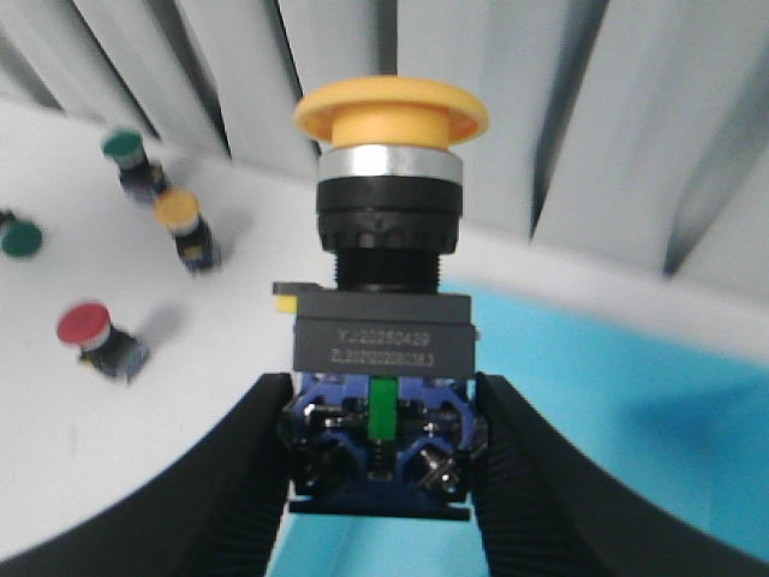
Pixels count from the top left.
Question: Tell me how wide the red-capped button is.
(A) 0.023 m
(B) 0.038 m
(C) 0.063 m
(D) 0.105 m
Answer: (B)

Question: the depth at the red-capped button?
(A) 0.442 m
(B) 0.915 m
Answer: (A)

